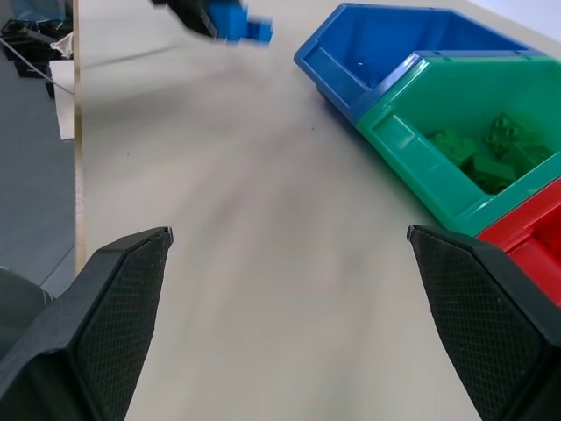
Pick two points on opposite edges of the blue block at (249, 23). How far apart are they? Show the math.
Physical size: about 4.3 cm
Opposite edges: (212, 20), (271, 26)
Size in the image = sqrt((271 - 212)^2 + (26 - 20)^2) = 59 px
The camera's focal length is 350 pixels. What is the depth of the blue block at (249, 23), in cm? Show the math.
Depth = focal length * physical size / size in the image = 350 * 4.3 / 59 = 25.5 cm
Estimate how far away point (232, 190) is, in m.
0.234
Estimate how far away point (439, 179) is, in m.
0.217
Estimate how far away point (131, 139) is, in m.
0.255
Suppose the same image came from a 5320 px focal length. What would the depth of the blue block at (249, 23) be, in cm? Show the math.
Depth = focal length * physical size / size in the image = 5320 * 4.3 / 59 = 387.7 cm
